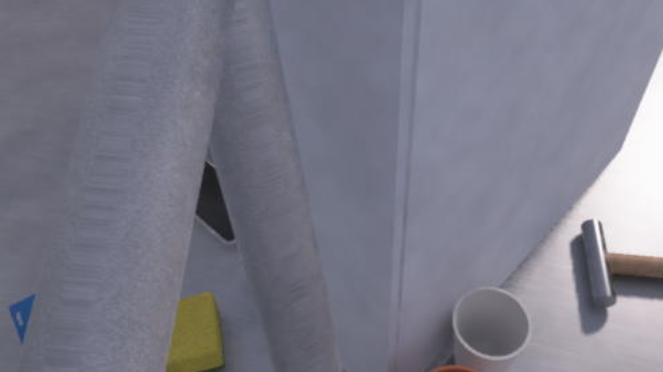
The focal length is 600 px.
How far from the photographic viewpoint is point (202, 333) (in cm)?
65.6

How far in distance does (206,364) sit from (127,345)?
1.611ft

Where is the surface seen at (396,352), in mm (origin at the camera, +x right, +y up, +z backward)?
(60, -147, -547)

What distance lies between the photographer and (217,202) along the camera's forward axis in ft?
2.660

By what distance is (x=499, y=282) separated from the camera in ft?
2.292

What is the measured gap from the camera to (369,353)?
573mm

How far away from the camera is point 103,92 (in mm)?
203

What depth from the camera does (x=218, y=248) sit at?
773 mm

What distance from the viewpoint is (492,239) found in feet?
1.903

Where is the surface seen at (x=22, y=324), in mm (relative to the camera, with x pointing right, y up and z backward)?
(-318, -141, -689)

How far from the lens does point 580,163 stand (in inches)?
27.22

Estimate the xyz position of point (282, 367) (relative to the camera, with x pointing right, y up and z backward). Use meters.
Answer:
(-0.027, -0.105, -0.367)

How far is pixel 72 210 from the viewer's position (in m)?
0.196
